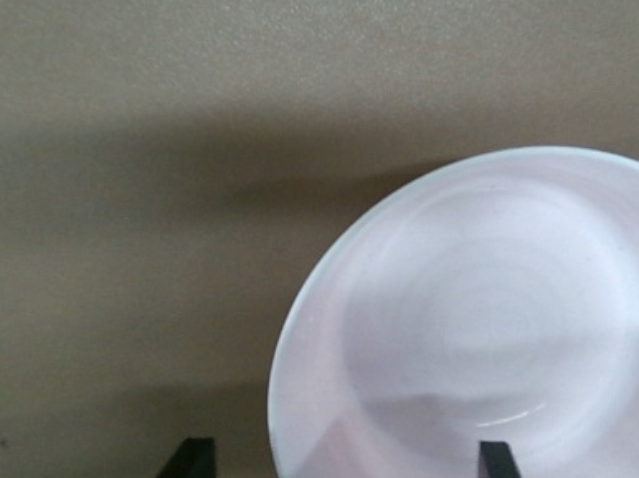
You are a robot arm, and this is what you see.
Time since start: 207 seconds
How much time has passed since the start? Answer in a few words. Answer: 207 seconds
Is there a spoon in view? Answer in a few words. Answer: No, there isn't.
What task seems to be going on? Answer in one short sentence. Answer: The gripper seems to be reaching for a bowl, perhaps to pick it up.
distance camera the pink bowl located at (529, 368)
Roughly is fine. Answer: About 18cm.
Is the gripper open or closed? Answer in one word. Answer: Open
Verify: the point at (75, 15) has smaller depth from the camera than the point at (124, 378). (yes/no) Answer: Yes.
